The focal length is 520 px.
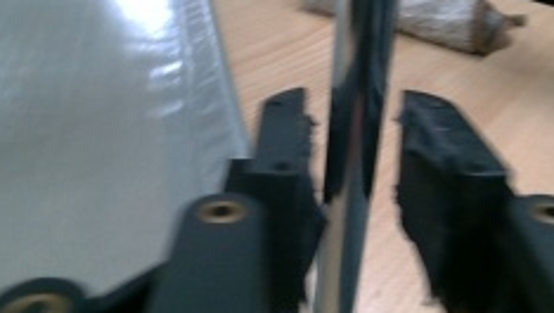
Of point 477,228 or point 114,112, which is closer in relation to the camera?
point 477,228

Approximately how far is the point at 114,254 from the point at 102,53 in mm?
195

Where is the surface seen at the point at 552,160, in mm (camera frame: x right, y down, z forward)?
(153, 2, 277)

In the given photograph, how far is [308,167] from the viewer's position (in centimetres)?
8.5

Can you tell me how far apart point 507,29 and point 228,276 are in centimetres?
43.3

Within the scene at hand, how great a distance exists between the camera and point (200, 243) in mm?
68

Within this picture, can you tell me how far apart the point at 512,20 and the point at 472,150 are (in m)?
0.42

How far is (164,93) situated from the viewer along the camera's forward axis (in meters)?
0.32

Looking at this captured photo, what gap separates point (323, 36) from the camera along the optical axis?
402mm

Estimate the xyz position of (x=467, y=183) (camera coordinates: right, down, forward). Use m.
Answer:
(0.028, 0.004, 0.075)

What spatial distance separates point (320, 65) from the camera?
360mm

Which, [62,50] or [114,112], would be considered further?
[62,50]

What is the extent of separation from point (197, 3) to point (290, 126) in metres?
0.39

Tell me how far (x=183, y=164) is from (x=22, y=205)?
0.07 metres

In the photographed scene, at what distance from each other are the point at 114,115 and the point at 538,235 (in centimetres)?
26.9

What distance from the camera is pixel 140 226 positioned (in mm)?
228

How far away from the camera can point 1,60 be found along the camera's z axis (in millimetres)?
349

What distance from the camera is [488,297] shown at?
0.08 meters

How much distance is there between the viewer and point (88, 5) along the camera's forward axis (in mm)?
435

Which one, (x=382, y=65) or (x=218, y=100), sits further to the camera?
(x=218, y=100)

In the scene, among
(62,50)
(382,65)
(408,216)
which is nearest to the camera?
(382,65)

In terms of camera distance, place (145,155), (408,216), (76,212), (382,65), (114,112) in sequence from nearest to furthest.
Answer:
(382,65) < (408,216) < (76,212) < (145,155) < (114,112)

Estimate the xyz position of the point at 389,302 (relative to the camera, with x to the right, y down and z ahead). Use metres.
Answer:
(0.043, 0.056, 0.199)
